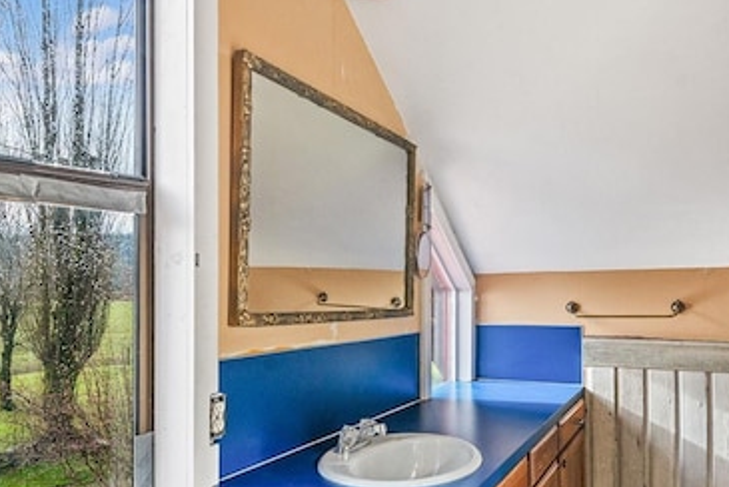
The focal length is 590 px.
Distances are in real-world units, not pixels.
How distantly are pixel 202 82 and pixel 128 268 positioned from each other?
18.2 inches

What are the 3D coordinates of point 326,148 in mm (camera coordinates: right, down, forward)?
(-116, -303, 1950)

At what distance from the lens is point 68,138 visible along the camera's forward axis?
1.28 metres

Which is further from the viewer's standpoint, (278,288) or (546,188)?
(546,188)

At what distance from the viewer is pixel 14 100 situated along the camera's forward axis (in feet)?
3.88

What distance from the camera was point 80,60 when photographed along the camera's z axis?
1.32m

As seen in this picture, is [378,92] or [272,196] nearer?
[272,196]

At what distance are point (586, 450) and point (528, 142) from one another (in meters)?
1.53

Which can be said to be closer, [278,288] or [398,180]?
[278,288]

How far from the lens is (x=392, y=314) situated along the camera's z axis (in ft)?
7.51

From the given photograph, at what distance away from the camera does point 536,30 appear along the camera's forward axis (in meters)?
2.00

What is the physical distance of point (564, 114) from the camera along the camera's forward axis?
2228 millimetres

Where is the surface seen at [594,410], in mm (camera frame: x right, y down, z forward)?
(1134, 821, 2803)

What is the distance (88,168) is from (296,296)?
0.69 m

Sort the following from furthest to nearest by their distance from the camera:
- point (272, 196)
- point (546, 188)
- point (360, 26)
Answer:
point (546, 188)
point (360, 26)
point (272, 196)

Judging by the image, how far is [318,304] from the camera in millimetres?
1892

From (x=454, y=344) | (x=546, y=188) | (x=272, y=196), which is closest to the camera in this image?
(x=272, y=196)

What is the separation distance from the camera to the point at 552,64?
2088mm

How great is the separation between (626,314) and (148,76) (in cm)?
235

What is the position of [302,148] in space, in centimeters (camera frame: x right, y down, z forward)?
(-18, -28, 183)

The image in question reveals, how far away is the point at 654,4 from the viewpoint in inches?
72.5

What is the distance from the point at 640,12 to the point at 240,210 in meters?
1.39

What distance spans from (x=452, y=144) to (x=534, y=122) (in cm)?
35
